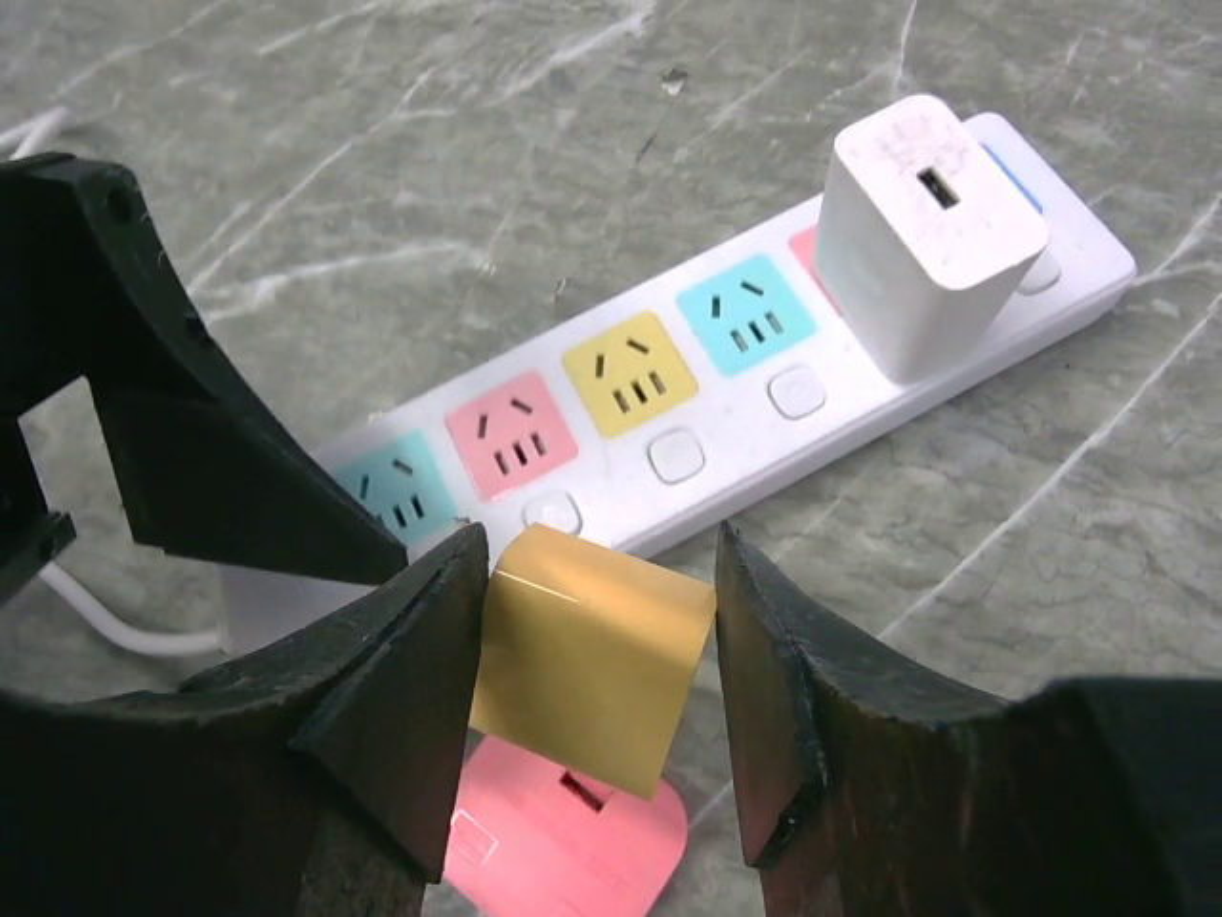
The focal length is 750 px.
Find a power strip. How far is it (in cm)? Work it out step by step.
Location: (715, 383)
Endpoints: (679, 267), (788, 483)
Apparent size = √((788 - 679)² + (483 - 267)²) = 242 px
True size ≈ 8.0 cm
Distance from the camera = focal length · true size / apparent size = 750 · 8.0 / 242 = 24.8 cm
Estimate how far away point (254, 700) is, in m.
0.066
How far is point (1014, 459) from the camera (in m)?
0.245
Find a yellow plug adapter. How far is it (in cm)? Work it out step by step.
Location: (596, 635)
Endpoints: (548, 758), (618, 553)
Apparent size = √((618 - 548)² + (758 - 553)²) = 217 px
True size ≈ 4.3 cm
Distance from the camera = focal length · true size / apparent size = 750 · 4.3 / 217 = 14.9 cm
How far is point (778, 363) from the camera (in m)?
0.233
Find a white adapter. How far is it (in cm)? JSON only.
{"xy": [930, 237], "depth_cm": 17.9}
